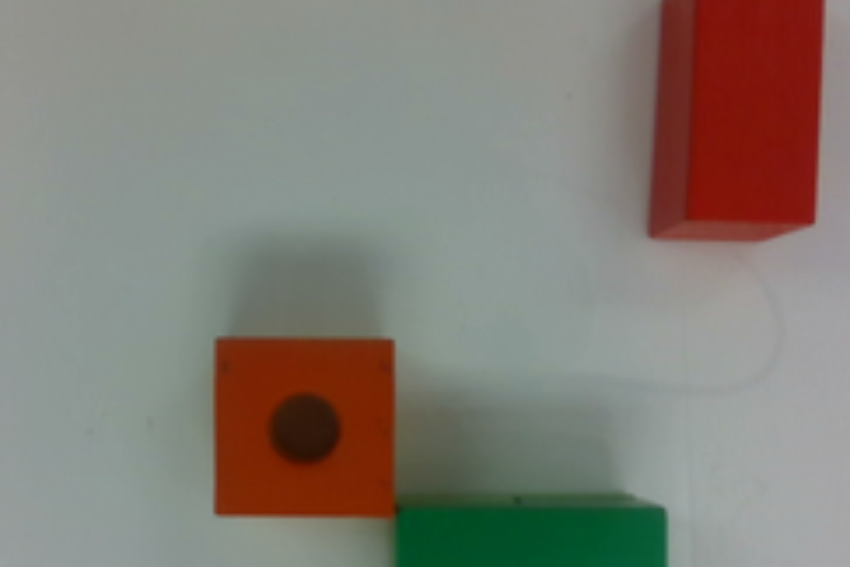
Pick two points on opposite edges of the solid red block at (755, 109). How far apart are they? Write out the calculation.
Actual size ≈ 3.5 cm
Endpoints: (659, 105), (820, 112)
Size in the image = √((820 − 659)² + (112 − 105)²) = 161 px
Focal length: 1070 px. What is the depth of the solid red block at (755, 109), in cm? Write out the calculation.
Depth = focal length × actual size / size in the image = 1070 × 3.5 / 161 = 23.3 cm
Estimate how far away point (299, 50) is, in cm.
26.0
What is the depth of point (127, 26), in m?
0.260
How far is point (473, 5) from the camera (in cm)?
26.0
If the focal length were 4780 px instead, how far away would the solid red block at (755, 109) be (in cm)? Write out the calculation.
Depth = focal length × actual size / size in the image = 4780 × 3.5 / 161 = 103.9 cm
